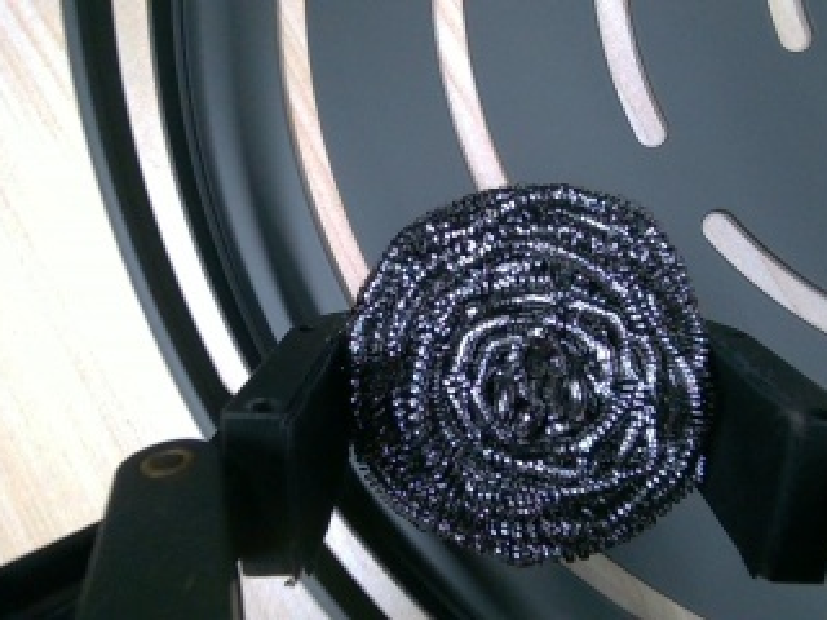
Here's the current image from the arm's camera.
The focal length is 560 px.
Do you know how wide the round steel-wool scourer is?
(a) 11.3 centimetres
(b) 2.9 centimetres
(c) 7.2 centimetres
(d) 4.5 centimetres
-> d
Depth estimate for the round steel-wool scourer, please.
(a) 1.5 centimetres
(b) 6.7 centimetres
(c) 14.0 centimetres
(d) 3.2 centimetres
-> b
